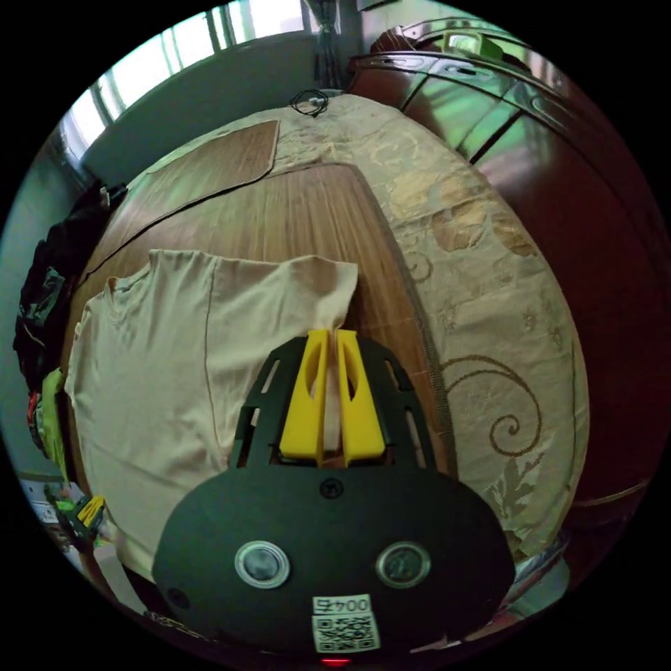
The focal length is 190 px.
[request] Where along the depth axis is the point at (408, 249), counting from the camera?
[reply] 21.1 cm
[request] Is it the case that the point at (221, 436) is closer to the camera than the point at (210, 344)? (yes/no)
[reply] Yes
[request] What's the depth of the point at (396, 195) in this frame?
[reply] 23.3 cm
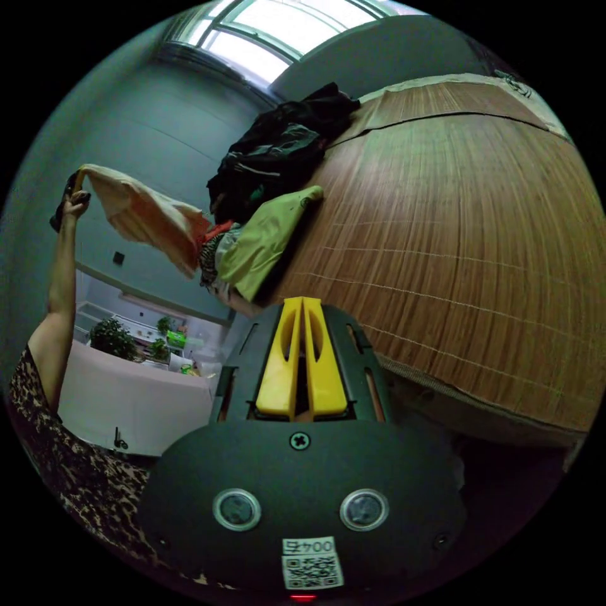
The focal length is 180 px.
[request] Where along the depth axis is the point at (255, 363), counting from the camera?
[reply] 7.5 cm
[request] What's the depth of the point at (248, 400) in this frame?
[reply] 6.1 cm
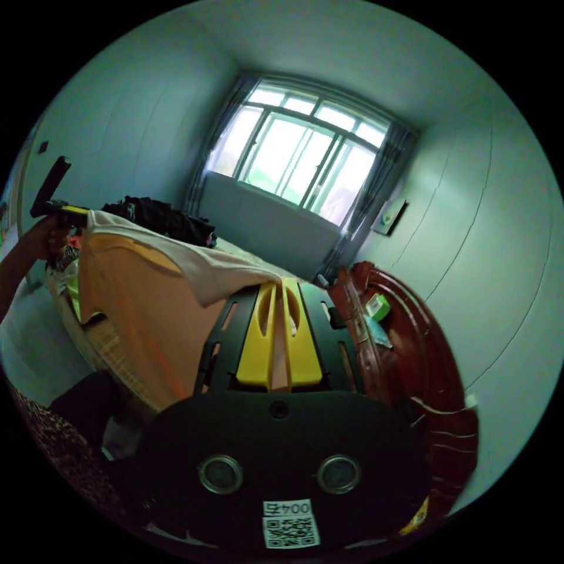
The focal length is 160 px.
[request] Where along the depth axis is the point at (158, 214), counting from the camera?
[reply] 100.9 cm
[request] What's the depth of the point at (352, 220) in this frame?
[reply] 202.8 cm
